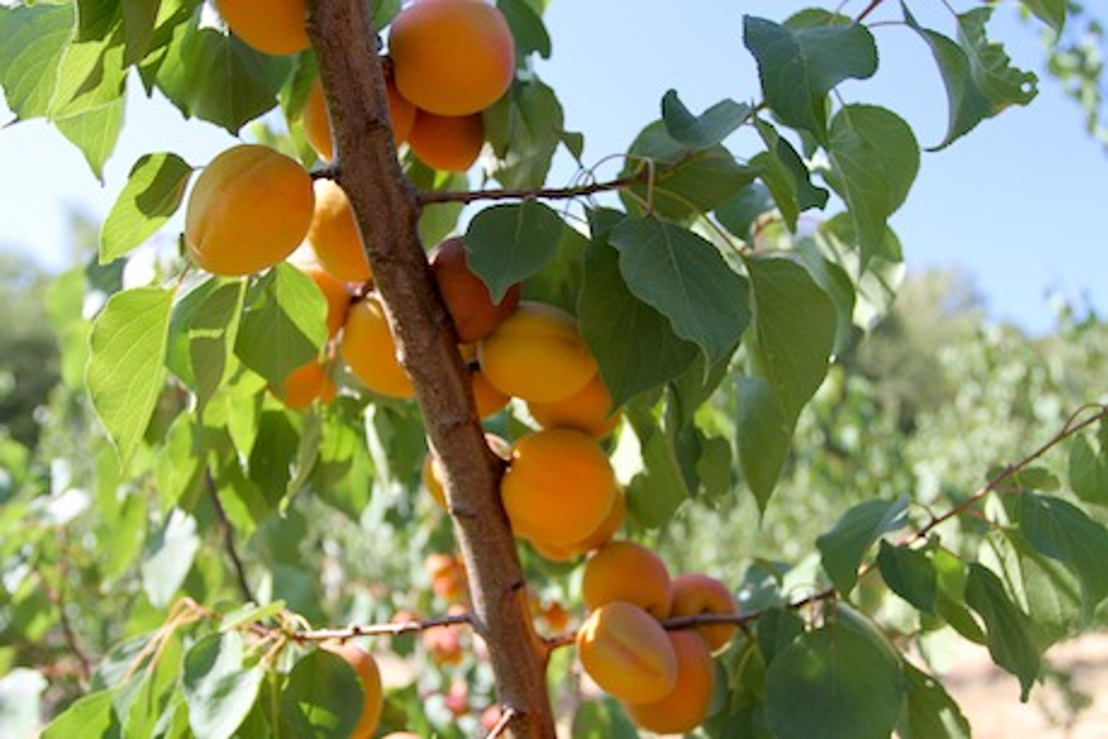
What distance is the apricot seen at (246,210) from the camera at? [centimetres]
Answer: approximately 59.4 cm
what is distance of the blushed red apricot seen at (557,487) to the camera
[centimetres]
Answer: approximately 64.2 cm
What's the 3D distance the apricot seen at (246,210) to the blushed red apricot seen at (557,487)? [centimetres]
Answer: approximately 15.7 cm
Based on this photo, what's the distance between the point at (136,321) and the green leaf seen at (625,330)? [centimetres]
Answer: approximately 18.9 cm
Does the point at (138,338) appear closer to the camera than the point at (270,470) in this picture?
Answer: yep
